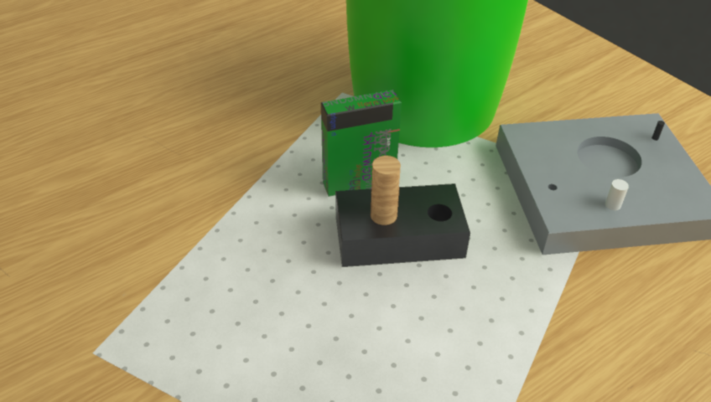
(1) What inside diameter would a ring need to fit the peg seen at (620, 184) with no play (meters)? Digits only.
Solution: 0.01
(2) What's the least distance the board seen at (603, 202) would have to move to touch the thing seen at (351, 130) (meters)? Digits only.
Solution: 0.08
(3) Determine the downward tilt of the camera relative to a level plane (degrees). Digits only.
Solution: 44
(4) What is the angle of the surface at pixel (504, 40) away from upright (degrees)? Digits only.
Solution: 2
